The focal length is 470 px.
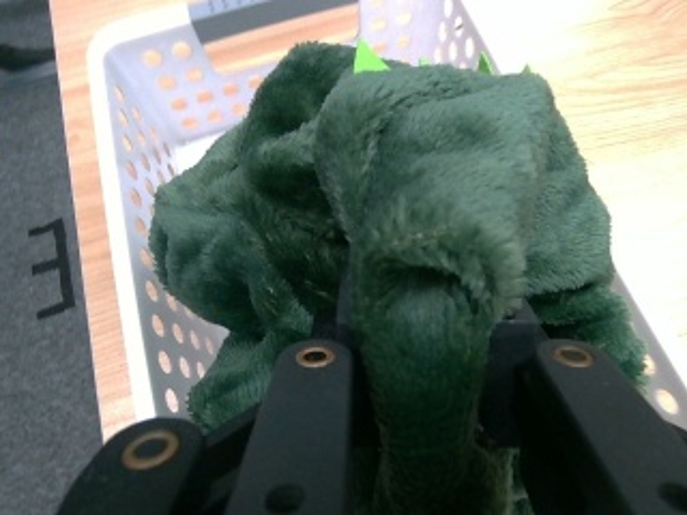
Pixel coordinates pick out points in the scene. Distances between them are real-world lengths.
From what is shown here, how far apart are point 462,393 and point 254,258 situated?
6.3 centimetres

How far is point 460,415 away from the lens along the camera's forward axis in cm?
7.2

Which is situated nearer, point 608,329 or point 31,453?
point 608,329

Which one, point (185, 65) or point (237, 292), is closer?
point (237, 292)

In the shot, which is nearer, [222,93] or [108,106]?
[108,106]

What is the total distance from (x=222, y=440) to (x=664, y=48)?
0.35m

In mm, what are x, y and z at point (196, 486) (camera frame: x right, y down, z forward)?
(-19, 29, 60)

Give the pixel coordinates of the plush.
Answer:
(419,181)

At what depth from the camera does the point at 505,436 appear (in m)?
0.08

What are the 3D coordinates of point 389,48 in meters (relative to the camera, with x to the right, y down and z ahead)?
(0.026, -0.116, 0.256)

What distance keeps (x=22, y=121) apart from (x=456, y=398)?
4.222 ft

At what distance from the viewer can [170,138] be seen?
0.871 ft

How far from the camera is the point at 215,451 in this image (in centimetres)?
6.8

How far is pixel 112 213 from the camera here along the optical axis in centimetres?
17.8

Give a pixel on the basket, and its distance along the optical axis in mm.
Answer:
[132, 162], 204 mm

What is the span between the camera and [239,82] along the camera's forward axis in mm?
251

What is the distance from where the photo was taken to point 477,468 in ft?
0.26

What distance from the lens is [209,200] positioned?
0.14m

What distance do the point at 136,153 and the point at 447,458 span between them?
193mm
